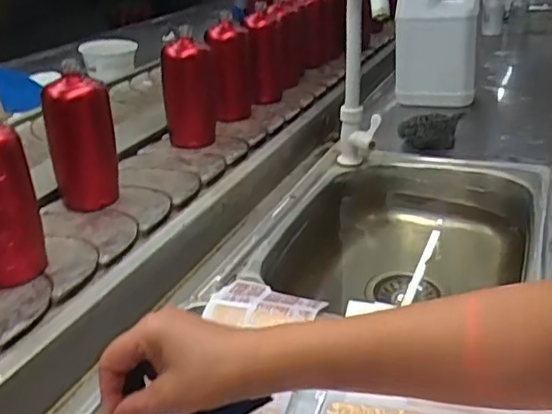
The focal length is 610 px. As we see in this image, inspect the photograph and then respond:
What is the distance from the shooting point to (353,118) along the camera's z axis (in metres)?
0.955

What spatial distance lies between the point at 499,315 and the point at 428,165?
0.623 meters

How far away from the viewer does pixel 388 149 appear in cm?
100.7

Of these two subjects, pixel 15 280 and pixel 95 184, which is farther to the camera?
pixel 95 184

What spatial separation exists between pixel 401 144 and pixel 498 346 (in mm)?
662

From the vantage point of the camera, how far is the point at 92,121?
2.632ft

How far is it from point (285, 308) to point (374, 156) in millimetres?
437

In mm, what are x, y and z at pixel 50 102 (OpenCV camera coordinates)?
(-291, -135, 780)

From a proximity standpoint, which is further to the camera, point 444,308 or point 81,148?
point 81,148

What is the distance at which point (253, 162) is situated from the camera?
93.8 cm

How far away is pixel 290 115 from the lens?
3.760 ft

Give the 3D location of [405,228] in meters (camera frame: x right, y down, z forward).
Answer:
(0.193, 0.032, 0.915)

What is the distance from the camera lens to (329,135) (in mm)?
1159

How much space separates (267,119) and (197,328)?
78.0 centimetres

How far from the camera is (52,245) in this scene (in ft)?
2.361

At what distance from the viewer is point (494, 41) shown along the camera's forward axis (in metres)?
1.692

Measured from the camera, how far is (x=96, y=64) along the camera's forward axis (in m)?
1.617

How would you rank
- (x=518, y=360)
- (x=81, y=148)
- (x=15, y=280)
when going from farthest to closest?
(x=81, y=148) → (x=15, y=280) → (x=518, y=360)

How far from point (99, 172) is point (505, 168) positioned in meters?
0.584

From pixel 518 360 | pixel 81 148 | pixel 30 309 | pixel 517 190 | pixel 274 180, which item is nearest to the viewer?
pixel 518 360

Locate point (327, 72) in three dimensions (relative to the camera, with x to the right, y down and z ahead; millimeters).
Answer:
(122, -319, 1451)

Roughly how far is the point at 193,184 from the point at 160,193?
5.0 cm

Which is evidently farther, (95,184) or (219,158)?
(219,158)
